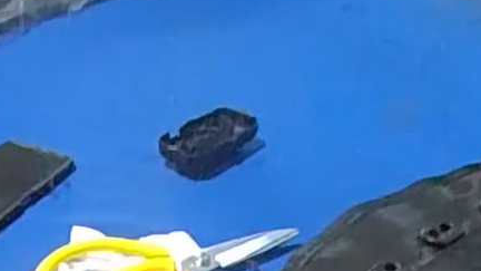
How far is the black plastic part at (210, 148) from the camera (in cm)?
78.1
